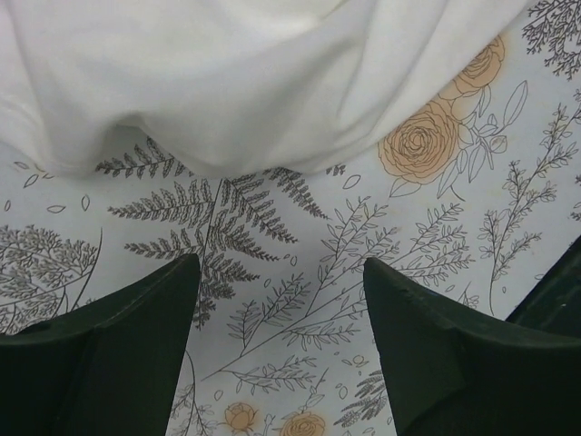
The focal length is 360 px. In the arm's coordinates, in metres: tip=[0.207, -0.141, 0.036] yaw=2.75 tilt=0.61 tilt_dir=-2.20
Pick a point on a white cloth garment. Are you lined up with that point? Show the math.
White cloth garment: pixel (245, 86)
Spot straight below the gripper: (274, 248)
Error right in the image ≈ -0.012 m
Error up in the image ≈ 0.069 m
Image right, in the arm's axes = (cos(yaw), sin(yaw)) = (cos(2.75), sin(2.75)) = (-0.924, 0.382)
Image up, in the arm's axes = (-sin(yaw), cos(yaw)) = (-0.382, -0.924)
Move = error right · image right + error up · image up = -0.012 · (-0.924, 0.382) + 0.069 · (-0.382, -0.924) = (-0.015, -0.068) m
New position = tip + move = (0.207, -0.141) + (-0.015, -0.068) = (0.192, -0.209) m
Length of the move = √((-0.015)² + (-0.068)²) = 0.070 m
Lined up (within 0.02 m)? 0.070 ≥ 0.02, so no
